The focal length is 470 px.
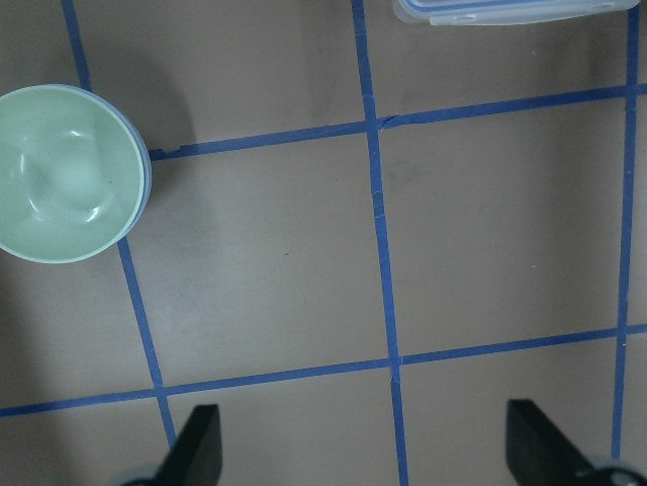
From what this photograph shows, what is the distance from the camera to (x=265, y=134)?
0.425m

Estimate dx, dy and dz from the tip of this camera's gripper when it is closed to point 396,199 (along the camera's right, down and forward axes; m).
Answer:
(0.055, -0.098, 0.281)

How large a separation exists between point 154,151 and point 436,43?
0.882ft

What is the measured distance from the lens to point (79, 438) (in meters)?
0.501

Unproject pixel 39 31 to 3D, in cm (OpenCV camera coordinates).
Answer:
(-24.5, -18.1, 40.0)

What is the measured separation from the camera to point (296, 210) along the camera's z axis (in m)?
0.443

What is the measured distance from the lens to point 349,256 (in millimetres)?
455

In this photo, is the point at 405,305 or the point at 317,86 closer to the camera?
the point at 317,86

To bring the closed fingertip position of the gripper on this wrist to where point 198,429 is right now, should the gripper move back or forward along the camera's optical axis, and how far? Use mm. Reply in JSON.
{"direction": "back", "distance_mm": 32}

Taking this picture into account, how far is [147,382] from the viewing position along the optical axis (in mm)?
486

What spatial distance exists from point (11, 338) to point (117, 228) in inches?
7.52

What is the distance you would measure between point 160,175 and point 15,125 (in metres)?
0.118

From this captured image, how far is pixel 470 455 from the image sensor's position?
0.517m

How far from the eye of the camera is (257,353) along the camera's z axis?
480mm

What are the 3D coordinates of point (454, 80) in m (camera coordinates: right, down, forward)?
(0.114, -0.144, 0.416)

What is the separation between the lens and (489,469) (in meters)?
0.523

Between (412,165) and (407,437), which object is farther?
(407,437)

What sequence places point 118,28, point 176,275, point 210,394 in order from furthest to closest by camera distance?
point 210,394 → point 176,275 → point 118,28

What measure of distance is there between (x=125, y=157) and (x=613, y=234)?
1.507 feet

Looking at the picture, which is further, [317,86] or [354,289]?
[354,289]

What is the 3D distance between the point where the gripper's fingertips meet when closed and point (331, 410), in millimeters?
359

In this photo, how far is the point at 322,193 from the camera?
43.9 cm

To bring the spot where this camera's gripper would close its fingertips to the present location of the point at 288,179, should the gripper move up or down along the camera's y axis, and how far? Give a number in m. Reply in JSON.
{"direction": "up", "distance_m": 0.116}

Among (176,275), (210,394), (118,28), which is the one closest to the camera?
(118,28)

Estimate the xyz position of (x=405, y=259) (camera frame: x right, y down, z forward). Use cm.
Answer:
(7.8, 1.6, 45.7)

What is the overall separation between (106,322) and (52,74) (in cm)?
23.5

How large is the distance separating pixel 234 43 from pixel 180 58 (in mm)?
49
